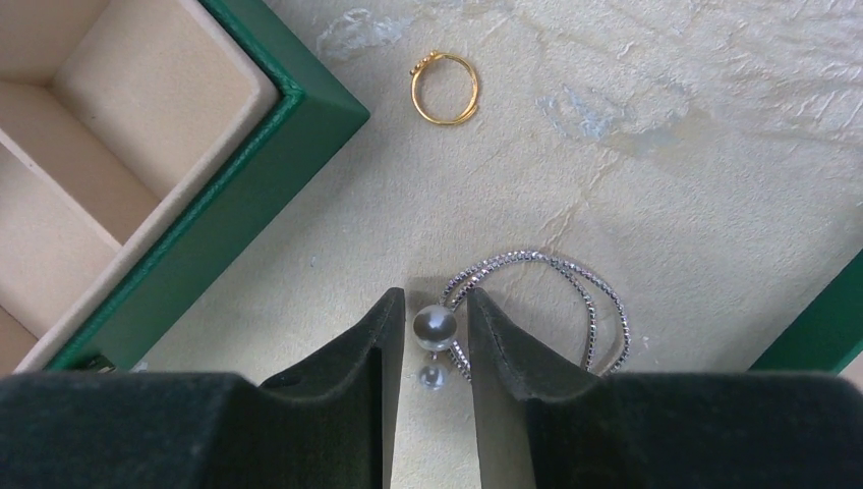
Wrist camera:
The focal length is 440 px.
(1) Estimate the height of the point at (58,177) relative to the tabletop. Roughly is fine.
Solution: Measured up from the tabletop, the point at (58,177) is at 3 cm.
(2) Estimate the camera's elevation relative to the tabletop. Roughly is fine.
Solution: The lens's height over the tabletop is 15 cm.
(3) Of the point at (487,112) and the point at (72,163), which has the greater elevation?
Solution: The one that's higher is the point at (72,163).
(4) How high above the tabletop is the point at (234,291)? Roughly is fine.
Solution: Measured up from the tabletop, the point at (234,291) is at 0 cm.
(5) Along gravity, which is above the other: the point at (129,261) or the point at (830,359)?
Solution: Of the point at (129,261) and the point at (830,359), the point at (129,261) is higher.
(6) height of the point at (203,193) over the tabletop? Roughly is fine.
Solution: Measured up from the tabletop, the point at (203,193) is at 6 cm.
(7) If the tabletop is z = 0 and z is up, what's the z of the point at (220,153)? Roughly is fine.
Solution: Relative to the tabletop, the height of the point at (220,153) is 6 cm.
